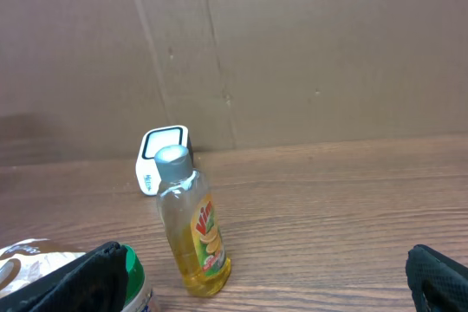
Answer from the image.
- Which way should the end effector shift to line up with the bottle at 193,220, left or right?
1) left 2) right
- 1
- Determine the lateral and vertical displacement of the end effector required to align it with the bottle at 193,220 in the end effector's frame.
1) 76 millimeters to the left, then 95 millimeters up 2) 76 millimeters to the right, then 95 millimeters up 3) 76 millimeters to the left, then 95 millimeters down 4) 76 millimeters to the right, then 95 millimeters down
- 3
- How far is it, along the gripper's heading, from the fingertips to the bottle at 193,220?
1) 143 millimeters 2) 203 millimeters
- 1
